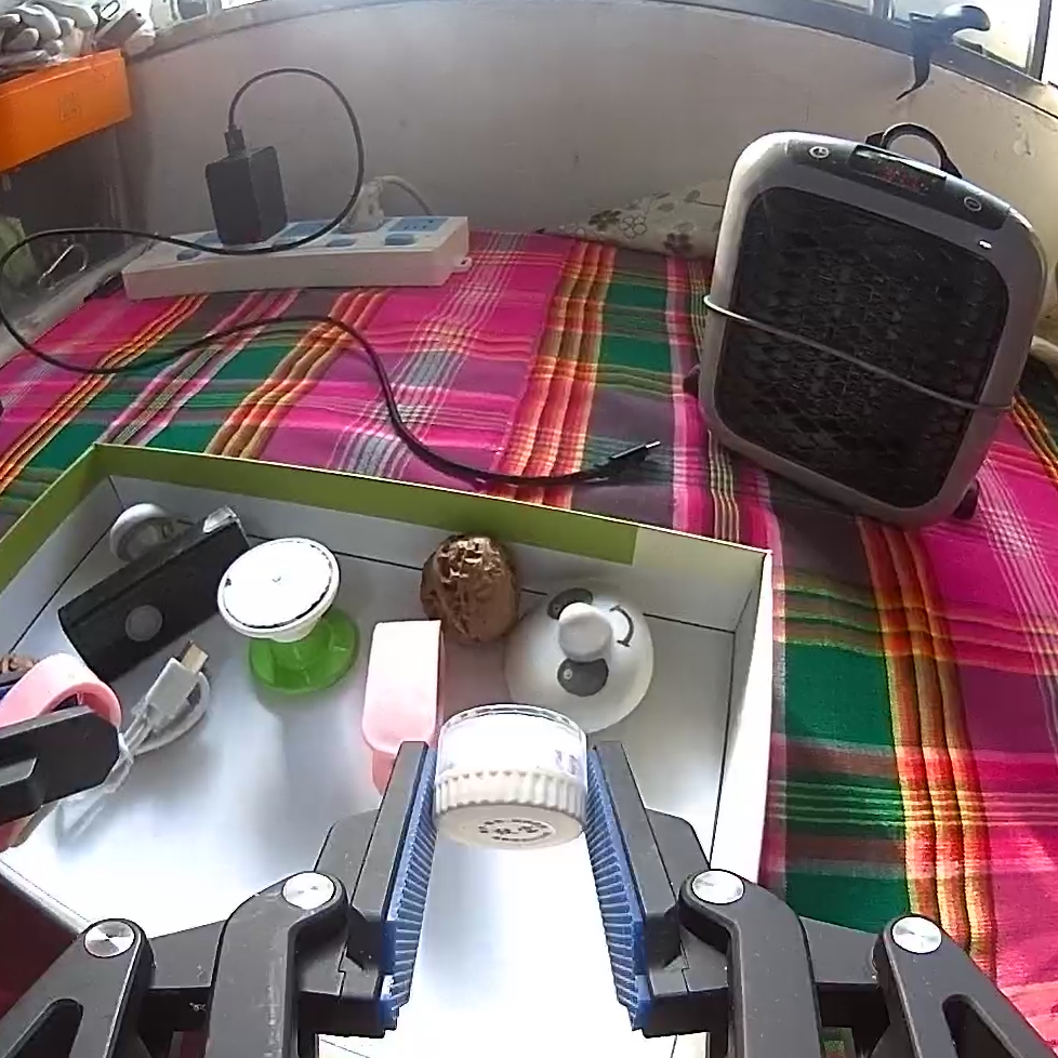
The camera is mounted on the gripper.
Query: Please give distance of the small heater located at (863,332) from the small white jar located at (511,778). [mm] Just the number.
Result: 184
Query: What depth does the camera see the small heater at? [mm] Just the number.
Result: 184
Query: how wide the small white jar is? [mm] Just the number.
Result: 26
